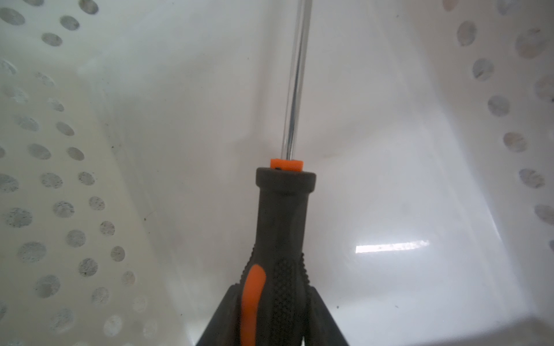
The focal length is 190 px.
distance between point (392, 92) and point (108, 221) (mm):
169
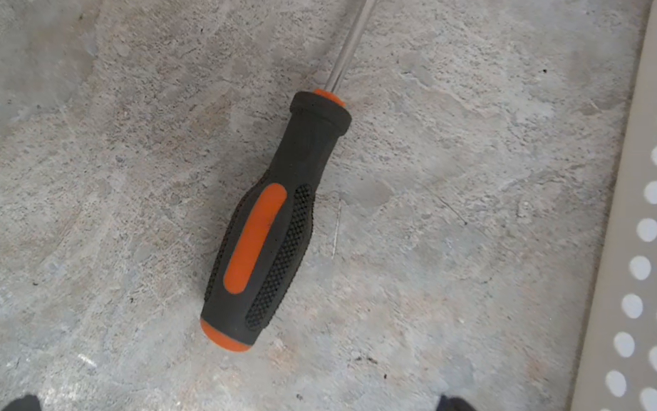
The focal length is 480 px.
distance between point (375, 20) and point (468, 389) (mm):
154
